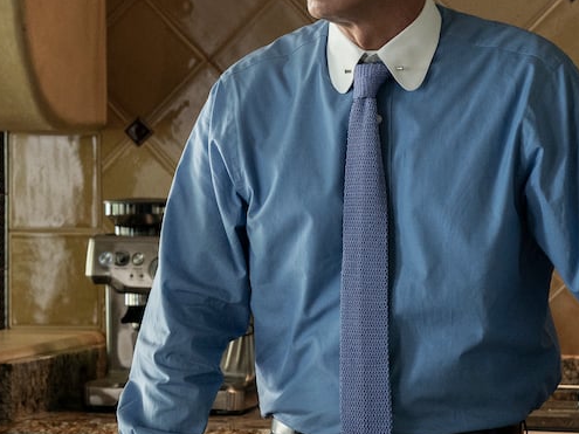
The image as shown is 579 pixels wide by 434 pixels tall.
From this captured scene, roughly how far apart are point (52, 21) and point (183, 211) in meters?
1.04

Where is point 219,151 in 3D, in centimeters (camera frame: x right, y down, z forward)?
(-9, -8, 212)

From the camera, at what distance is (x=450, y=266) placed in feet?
6.64

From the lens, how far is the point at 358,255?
2.01 metres

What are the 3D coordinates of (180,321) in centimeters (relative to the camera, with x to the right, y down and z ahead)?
(-14, 13, 208)

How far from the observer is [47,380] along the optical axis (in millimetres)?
3098

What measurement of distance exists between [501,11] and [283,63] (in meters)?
1.21

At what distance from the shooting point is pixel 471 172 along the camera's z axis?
2.03 m

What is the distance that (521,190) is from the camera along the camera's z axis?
2.05 meters

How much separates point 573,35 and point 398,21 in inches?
48.8

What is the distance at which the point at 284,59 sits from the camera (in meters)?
2.17

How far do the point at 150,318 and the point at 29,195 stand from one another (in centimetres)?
140

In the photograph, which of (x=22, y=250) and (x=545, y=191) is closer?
(x=545, y=191)

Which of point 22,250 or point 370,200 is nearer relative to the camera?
point 370,200

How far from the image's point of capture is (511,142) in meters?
2.02

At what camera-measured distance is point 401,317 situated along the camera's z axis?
6.65ft

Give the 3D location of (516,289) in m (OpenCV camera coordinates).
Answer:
(0.28, 0.09, 2.05)

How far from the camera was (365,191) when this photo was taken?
2027 millimetres

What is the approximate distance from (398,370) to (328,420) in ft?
0.35

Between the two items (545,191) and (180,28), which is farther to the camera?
(180,28)

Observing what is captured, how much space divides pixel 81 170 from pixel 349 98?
1.44 metres
